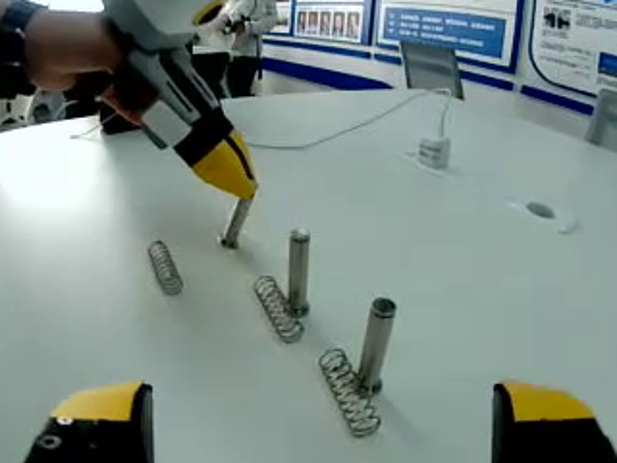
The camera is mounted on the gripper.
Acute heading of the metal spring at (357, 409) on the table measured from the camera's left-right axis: 70°
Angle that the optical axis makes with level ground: 29°
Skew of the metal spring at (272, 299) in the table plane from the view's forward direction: 27°
